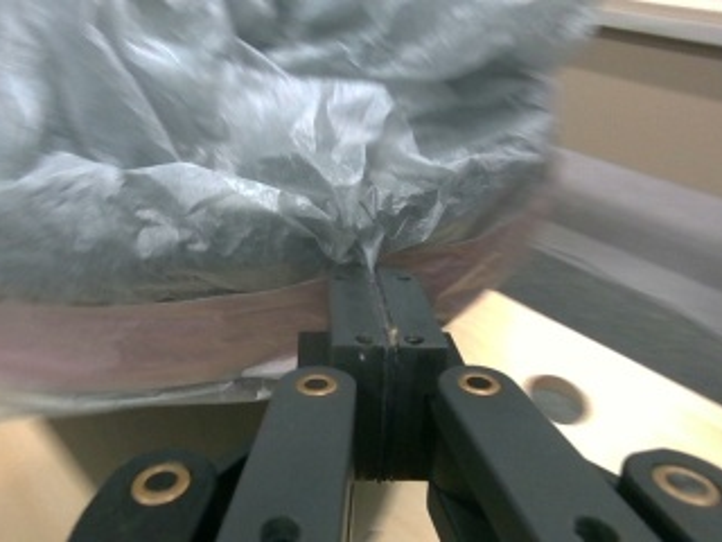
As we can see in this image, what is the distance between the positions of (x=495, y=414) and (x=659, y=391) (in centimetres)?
42.6

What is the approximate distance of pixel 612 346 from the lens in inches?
53.57

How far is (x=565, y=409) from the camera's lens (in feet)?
1.308

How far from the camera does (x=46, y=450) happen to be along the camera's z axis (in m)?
0.338

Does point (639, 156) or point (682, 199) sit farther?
point (682, 199)

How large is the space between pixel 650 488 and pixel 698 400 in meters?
0.439

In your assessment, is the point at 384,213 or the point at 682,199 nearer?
the point at 384,213

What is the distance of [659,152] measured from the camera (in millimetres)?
1409

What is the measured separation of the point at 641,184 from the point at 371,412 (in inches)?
93.39

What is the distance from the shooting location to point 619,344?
136.8 cm

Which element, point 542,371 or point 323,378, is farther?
point 542,371

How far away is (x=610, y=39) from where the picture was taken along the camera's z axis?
4.461 feet

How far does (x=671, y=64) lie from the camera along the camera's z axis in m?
1.302

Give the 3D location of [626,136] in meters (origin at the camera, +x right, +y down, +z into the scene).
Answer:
(0.746, -0.380, 1.445)

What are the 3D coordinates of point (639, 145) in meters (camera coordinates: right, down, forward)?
(0.777, -0.351, 1.434)

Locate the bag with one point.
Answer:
[183, 145]

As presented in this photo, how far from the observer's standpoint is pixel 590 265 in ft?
5.389

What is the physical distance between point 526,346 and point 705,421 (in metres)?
0.137
